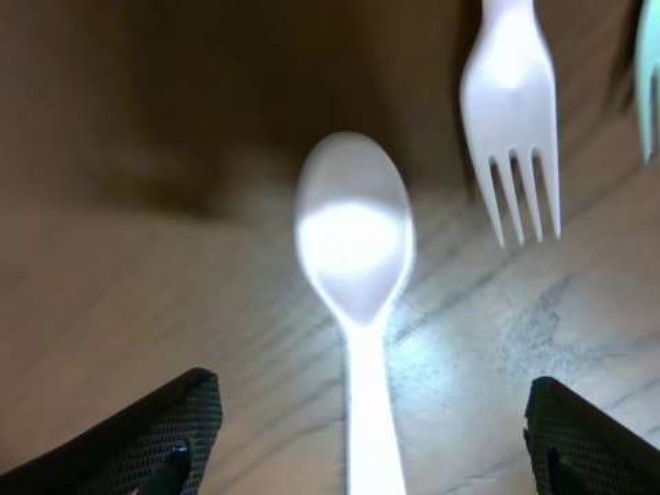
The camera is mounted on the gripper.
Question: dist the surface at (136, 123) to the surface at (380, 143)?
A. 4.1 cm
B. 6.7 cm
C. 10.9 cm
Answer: B. 6.7 cm

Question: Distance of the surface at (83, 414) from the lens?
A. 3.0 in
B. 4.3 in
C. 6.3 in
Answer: C. 6.3 in

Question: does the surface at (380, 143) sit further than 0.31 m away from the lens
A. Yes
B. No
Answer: B. No

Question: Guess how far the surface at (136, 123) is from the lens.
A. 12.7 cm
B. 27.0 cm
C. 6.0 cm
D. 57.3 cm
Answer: A. 12.7 cm

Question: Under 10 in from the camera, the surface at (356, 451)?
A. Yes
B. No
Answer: A. Yes

